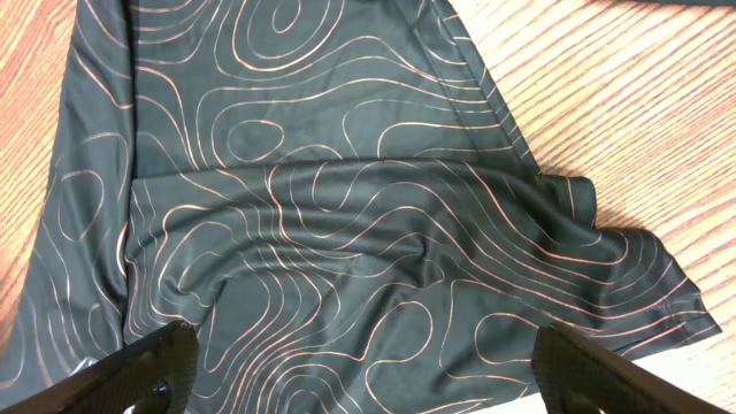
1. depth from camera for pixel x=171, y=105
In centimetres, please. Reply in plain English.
Pixel x=171, y=105 is at a depth of 27.2 cm.
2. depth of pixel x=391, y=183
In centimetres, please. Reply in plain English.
Pixel x=391, y=183 lies at roughly 25.0 cm from the camera.
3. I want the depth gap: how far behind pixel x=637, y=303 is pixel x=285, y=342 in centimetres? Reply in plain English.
Along the viewing axis, pixel x=285, y=342 lies beyond pixel x=637, y=303 by 5.9 cm.
